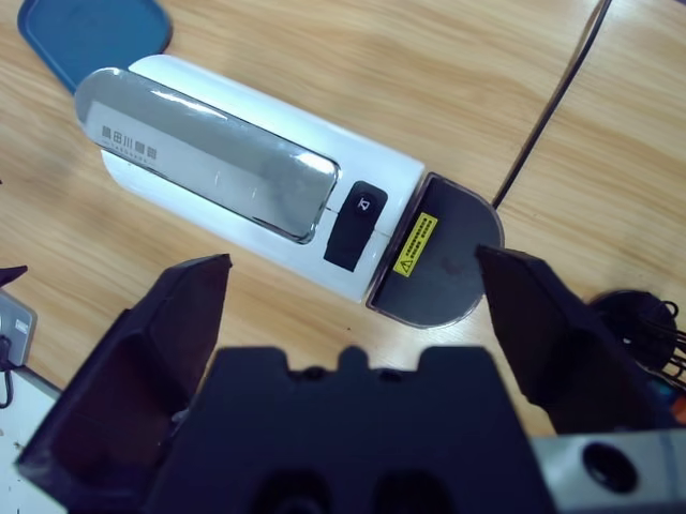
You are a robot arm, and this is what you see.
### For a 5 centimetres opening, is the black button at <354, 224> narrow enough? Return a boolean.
True

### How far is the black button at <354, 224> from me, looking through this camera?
17.2 centimetres.

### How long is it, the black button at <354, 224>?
4.8 centimetres.

